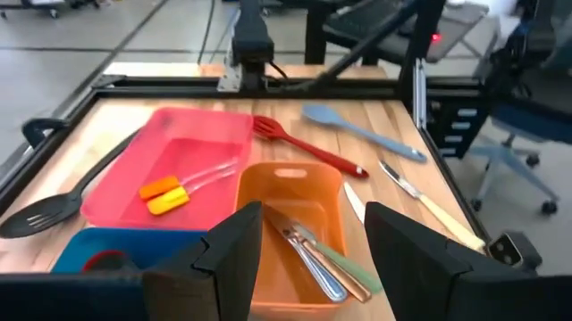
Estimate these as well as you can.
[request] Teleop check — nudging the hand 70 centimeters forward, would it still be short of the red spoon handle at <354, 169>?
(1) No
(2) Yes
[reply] 1
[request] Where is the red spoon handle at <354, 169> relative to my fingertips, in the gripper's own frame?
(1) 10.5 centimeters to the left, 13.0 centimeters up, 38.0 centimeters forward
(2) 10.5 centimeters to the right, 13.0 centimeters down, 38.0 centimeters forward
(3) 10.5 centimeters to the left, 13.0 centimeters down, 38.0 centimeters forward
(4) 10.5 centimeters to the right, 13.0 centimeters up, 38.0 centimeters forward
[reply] 2
